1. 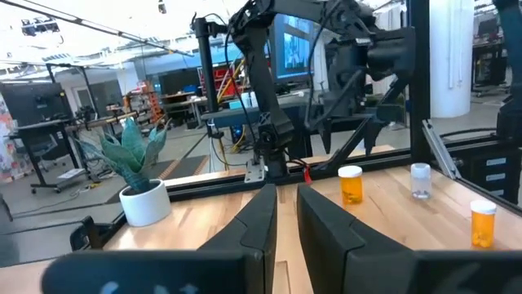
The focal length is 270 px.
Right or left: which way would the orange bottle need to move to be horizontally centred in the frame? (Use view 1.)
Left
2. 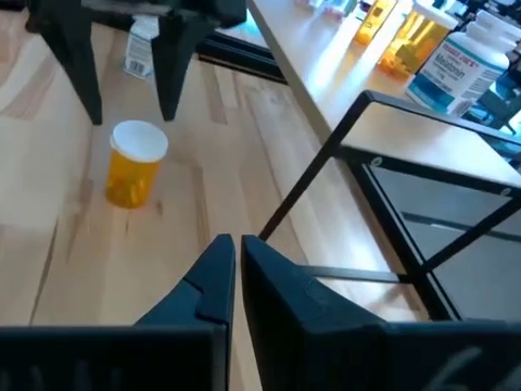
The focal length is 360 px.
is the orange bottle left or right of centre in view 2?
Left
